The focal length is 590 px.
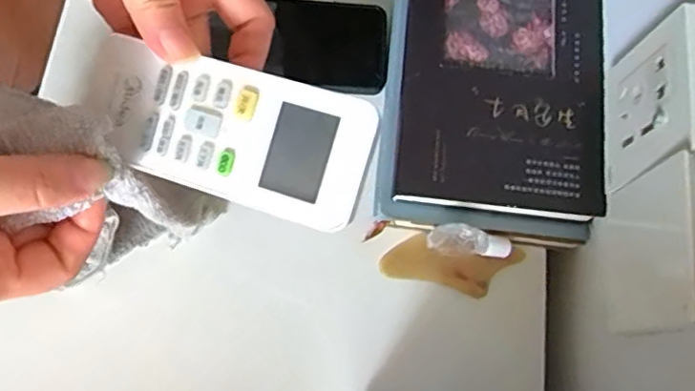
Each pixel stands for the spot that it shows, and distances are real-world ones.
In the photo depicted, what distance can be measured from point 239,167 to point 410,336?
19.9cm

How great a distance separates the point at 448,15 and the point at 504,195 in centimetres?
13.9

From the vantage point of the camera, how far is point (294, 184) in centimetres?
24.0

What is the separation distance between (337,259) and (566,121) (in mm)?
184

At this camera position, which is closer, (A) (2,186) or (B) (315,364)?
(A) (2,186)

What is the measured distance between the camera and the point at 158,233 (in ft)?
1.30

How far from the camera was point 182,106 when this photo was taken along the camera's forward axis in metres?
0.25

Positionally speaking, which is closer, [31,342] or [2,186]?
[2,186]

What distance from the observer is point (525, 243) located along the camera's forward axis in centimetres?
41.0

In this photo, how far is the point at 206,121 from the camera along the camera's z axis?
9.69 inches

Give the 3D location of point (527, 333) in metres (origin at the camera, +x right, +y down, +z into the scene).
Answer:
(0.119, 0.092, 0.393)

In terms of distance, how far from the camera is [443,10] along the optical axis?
0.43 meters

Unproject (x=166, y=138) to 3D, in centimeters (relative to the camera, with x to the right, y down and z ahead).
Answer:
(-7.7, -2.4, 25.1)

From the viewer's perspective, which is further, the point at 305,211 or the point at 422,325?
the point at 422,325

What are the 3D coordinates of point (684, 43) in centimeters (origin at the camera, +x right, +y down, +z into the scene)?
(17.7, -8.0, 31.2)

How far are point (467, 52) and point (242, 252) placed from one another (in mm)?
210

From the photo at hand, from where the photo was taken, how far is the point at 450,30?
1.393ft

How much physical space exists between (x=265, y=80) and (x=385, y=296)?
204 millimetres

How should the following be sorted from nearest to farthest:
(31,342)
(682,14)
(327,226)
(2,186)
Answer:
(2,186) < (327,226) < (682,14) < (31,342)

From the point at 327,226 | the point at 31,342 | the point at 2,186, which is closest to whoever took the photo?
the point at 2,186

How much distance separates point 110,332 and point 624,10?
464mm

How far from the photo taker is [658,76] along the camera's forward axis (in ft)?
1.10

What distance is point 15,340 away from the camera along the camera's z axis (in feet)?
1.23
